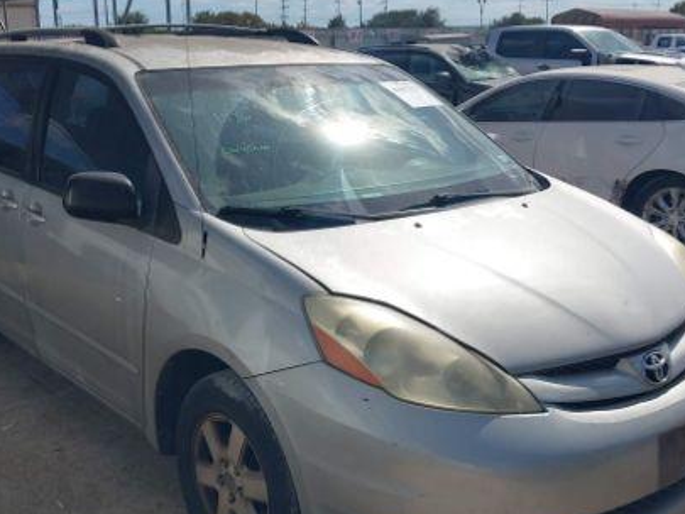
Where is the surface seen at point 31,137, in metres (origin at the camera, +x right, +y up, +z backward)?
(-1.39, 0.53, -3.72)

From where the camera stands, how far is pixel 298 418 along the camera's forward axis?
7.84 feet

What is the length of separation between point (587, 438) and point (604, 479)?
125 mm

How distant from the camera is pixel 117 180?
2.91 meters

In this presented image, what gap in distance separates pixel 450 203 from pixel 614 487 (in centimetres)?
124

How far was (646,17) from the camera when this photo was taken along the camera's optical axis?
2107 inches

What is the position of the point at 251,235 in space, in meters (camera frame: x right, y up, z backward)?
(-0.29, 0.07, -2.72)

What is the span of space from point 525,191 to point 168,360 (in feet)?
5.31

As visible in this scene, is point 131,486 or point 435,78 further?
point 435,78

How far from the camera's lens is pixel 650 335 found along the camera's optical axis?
2.63 m

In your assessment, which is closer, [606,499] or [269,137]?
[606,499]

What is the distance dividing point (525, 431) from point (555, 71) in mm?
5951

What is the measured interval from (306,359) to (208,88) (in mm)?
1416

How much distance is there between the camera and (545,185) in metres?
3.73

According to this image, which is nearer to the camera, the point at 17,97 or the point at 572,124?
the point at 17,97

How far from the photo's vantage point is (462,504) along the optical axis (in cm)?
224

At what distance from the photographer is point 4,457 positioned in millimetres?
3578

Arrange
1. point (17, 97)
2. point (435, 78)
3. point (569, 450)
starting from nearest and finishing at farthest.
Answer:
point (569, 450), point (17, 97), point (435, 78)

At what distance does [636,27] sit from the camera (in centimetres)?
5034

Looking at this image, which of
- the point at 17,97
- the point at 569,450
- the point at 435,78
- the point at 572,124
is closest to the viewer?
the point at 569,450

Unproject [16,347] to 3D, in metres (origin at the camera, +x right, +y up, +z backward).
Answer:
(-1.88, -0.52, -4.80)

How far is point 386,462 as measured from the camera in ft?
7.40

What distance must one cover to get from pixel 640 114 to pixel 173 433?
5.23 metres
